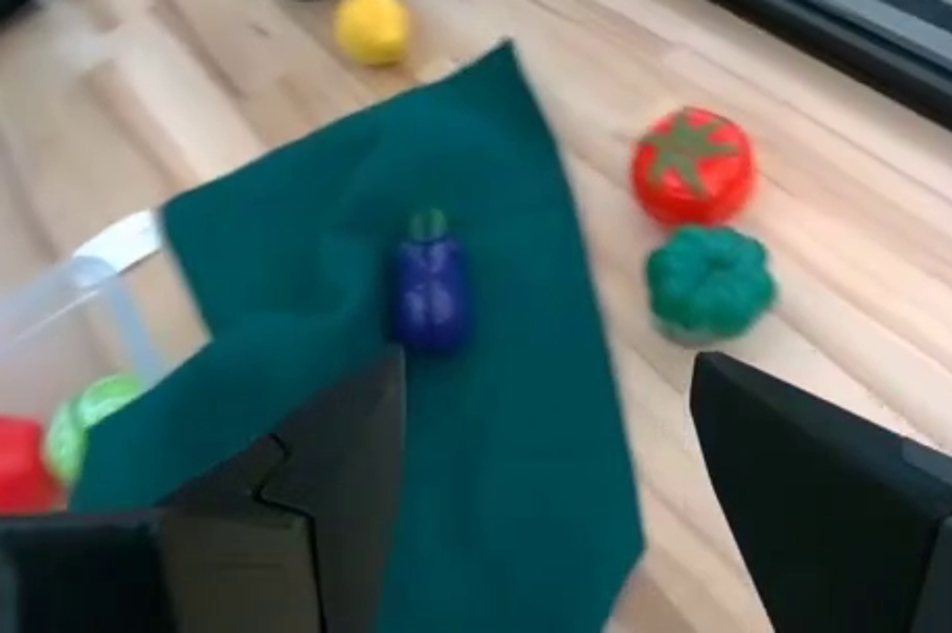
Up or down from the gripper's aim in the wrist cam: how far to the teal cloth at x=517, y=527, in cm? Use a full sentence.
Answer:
In tool coordinates, the vertical delta from the gripper's pointing axis to the teal cloth at x=517, y=527 is 14 centimetres down.
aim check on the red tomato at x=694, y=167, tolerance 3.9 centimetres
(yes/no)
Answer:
no
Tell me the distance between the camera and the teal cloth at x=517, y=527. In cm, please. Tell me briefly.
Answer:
The teal cloth at x=517, y=527 sits 27 centimetres from the camera.
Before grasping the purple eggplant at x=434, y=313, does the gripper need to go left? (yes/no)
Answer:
yes
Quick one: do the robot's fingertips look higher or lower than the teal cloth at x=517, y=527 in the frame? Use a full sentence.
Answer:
In the frame, the robot's fingertips appear higher than the teal cloth at x=517, y=527.
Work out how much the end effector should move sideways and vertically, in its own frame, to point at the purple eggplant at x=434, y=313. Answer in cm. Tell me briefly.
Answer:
Shift 3 centimetres left and 7 centimetres down.
